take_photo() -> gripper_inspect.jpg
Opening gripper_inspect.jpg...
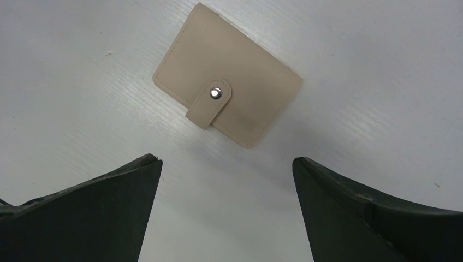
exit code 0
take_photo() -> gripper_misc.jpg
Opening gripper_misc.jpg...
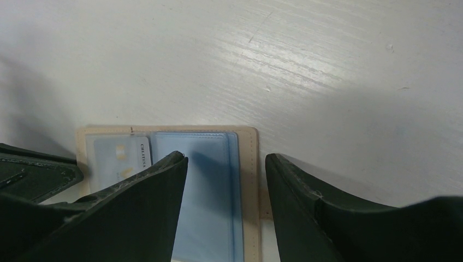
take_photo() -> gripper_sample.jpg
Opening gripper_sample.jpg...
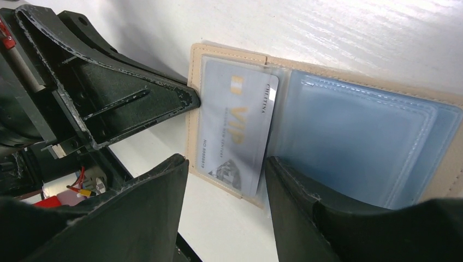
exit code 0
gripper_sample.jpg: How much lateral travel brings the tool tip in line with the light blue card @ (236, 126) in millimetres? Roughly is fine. right 7 mm
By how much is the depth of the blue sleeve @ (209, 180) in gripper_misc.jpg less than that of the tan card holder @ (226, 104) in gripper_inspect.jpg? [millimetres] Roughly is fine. 42 mm
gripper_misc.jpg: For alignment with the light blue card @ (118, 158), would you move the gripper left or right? left
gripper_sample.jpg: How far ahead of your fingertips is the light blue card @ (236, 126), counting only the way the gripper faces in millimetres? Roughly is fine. about 24 mm
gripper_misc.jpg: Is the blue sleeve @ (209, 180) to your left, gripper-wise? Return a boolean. true
